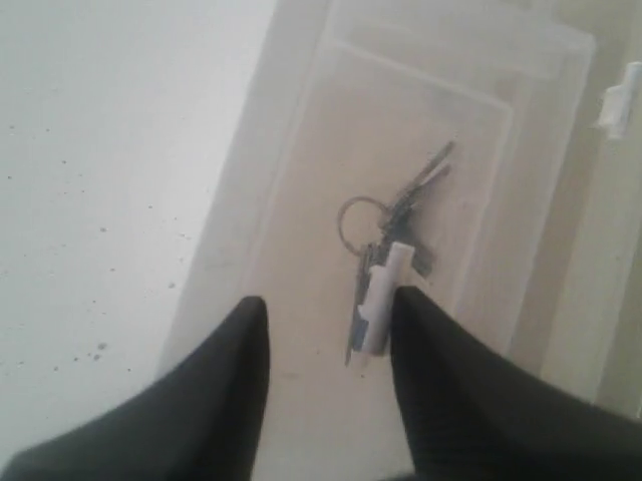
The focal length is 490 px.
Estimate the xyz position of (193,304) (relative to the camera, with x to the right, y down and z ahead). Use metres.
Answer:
(-0.102, 0.069, 0.399)

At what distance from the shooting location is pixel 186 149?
402mm

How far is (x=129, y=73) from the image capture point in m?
0.394

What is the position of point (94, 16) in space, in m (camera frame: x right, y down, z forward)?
(-0.175, -0.158, 0.389)

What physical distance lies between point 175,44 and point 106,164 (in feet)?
0.364

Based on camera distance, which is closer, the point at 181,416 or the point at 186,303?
the point at 181,416

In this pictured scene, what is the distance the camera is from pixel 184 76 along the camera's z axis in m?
0.402

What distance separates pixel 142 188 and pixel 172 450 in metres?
0.355

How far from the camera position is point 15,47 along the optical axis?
0.375 metres

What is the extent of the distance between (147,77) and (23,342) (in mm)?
223

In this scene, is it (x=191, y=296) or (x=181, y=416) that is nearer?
(x=181, y=416)

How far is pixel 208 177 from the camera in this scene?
405 millimetres

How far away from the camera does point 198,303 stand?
400 millimetres

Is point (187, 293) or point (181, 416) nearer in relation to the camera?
point (181, 416)

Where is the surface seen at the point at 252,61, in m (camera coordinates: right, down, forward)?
(-0.056, -0.131, 0.413)

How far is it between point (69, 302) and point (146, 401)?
0.355m

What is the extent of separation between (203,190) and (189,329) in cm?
11.2

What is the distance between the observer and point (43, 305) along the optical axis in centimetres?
37.6

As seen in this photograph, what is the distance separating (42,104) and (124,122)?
59 millimetres

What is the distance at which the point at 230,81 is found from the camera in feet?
1.346

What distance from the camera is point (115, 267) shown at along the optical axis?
0.387m
